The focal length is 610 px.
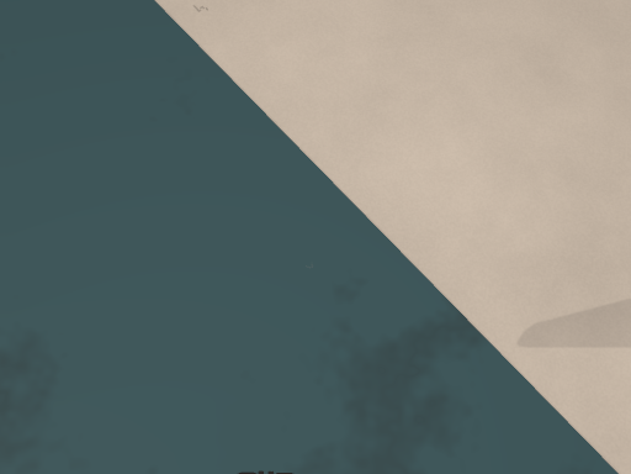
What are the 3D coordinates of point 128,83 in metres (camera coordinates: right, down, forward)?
(-0.058, -0.048, 0.191)

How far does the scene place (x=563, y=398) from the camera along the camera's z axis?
168 millimetres

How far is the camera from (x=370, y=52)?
20.0 cm

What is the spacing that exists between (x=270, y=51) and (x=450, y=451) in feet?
0.431

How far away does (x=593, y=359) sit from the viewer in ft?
0.563

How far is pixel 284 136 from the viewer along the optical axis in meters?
0.188

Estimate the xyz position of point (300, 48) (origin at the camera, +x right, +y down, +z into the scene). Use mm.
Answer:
(-5, -61, 198)

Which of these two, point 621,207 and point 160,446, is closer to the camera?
point 160,446

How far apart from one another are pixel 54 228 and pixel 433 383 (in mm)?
114

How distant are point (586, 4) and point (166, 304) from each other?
0.171 metres

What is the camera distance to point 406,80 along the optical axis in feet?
0.646

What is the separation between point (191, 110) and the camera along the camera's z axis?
0.189m

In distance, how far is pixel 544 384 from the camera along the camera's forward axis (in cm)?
16.9

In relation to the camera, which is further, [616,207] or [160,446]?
[616,207]

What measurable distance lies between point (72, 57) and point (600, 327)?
0.586 ft

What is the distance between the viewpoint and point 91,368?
16.3cm

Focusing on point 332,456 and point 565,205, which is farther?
point 565,205

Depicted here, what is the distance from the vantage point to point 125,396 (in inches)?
6.34

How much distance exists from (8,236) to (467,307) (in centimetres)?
13.2

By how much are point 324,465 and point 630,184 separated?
0.411 ft

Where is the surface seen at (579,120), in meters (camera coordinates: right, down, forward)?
(0.085, -0.037, 0.196)
